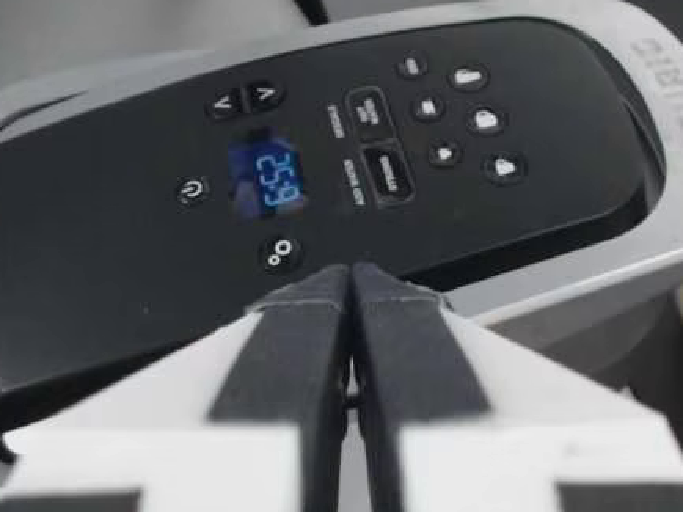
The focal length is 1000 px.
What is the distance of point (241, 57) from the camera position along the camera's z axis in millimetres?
288

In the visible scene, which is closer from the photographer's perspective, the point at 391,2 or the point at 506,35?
the point at 506,35

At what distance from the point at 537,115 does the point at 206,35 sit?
4.29 inches

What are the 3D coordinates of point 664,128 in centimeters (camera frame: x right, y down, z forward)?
(8.5, -3.4, 26.1)

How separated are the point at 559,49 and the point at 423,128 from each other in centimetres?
4.7

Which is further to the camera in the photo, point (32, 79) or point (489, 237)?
point (32, 79)

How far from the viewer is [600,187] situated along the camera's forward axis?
24.6 cm

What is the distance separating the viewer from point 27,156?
11.03 inches

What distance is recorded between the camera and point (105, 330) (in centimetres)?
24.5

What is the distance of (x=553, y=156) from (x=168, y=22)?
13.2cm

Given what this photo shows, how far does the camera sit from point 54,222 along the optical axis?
0.869ft

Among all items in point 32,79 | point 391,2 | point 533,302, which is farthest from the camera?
point 391,2

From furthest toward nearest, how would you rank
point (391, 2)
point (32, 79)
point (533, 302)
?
point (391, 2) > point (32, 79) > point (533, 302)

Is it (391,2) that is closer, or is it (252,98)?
(252,98)

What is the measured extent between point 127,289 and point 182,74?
72 millimetres

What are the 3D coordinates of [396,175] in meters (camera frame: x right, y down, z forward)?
(0.014, -0.020, 0.252)

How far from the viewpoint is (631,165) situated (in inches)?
9.86

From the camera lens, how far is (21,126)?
292 mm

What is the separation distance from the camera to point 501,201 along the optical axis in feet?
0.806

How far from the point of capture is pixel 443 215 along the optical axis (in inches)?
9.65

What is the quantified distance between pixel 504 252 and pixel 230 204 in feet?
0.231

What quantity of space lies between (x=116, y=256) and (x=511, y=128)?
0.347ft

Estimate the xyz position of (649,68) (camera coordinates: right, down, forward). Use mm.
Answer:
(84, -52, 272)
